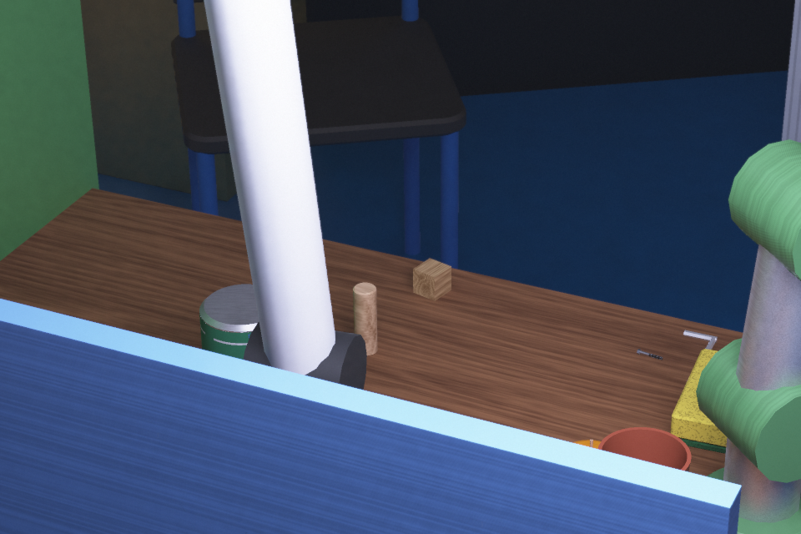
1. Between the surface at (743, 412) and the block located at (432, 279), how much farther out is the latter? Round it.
40 centimeters
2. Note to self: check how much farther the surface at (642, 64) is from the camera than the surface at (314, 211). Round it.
289 centimeters
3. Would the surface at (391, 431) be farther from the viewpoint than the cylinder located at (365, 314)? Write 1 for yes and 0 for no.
0
